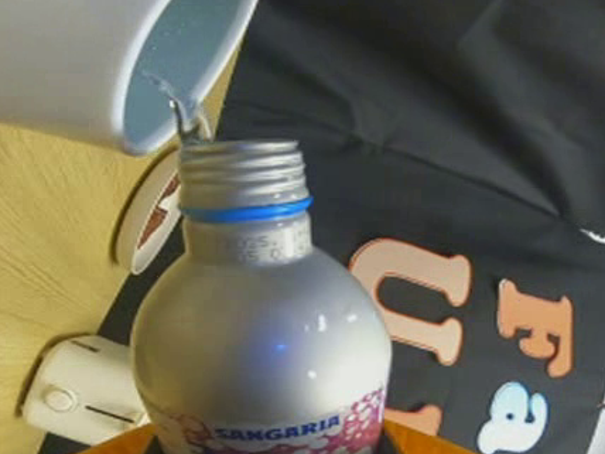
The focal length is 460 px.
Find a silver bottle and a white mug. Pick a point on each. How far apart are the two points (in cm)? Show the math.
Silver bottle: at (257, 337), depth ≈ 9.5 cm
White mug: at (6, 21), depth ≈ 6.9 cm
Offset across the image ≈ 8.8 cm
Depth offset = 9.5 - 6.9 = 2.6 cm
Straight-line distance = √(offset across the image² + depth offset²) = √(8.8² + 2.6²) = 9.2 cm
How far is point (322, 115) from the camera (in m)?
0.905
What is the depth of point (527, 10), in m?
0.548
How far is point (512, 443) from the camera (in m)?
0.879
